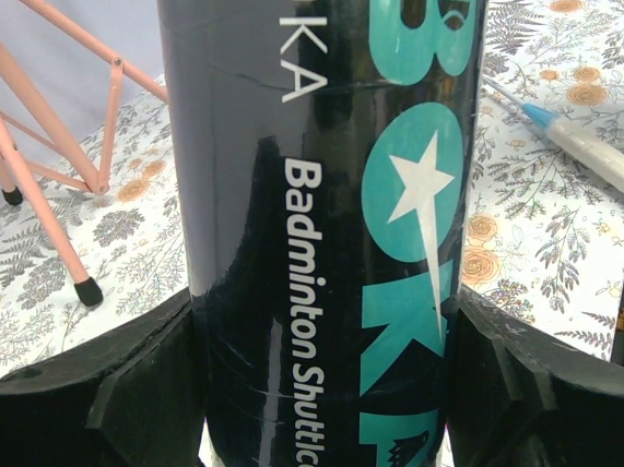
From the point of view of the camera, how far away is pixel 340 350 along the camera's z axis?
0.089 meters

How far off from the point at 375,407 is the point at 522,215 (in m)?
0.354

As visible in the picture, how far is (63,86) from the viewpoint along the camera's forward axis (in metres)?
0.689

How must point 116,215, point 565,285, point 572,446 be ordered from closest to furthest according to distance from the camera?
point 572,446
point 565,285
point 116,215

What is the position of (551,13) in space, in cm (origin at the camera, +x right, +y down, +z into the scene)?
(32.5, -29.9, 61.1)

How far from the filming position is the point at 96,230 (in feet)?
1.790

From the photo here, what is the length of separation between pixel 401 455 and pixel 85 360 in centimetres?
6.7

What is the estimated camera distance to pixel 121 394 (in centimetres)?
8.2

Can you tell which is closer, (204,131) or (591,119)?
(204,131)

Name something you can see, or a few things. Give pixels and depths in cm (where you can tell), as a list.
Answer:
- black tube (333, 180): 7.9 cm
- pink tripod stand (16, 147)

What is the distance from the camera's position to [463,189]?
92 mm

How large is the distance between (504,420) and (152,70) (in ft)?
2.737

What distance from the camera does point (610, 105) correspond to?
46.4cm

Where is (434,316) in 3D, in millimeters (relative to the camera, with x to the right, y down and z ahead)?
(25, 17, 95)

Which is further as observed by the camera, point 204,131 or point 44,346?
point 44,346

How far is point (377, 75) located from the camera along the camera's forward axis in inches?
2.94

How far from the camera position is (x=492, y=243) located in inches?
15.32

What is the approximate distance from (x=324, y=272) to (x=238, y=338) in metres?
0.024
